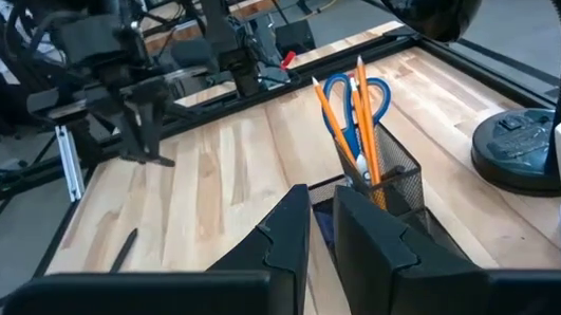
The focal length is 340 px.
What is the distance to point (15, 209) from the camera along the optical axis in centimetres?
251.5

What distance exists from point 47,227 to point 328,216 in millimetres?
2357

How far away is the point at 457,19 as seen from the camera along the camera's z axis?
13.24 inches

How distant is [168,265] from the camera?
0.446m

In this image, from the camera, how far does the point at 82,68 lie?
32.2 centimetres

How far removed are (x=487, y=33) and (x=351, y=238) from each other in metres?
2.874

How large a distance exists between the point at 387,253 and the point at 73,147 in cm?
75.2

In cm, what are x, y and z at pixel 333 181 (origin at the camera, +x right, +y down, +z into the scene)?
(6.5, 2.9, 41.9)

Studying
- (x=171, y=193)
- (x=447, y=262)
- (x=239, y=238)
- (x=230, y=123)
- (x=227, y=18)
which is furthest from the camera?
(x=230, y=123)

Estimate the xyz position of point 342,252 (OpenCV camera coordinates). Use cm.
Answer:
(1.7, 2.6, 9.4)

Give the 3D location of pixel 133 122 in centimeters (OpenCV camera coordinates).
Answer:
(-14.8, -3.6, 35.2)

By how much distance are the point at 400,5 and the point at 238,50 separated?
14.52 inches

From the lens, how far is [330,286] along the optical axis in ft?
1.152

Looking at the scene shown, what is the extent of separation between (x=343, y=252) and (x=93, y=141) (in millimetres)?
748

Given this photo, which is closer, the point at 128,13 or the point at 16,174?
the point at 128,13

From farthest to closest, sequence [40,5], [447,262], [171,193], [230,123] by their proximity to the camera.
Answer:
[230,123], [171,193], [40,5], [447,262]

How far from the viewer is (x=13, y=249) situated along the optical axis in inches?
83.25

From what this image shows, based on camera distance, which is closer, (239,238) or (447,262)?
(447,262)

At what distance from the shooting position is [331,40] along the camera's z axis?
118.31 inches

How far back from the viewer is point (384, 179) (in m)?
0.320

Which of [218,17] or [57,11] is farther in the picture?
[218,17]

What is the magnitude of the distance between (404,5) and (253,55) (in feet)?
1.280

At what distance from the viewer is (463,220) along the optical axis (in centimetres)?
35.9
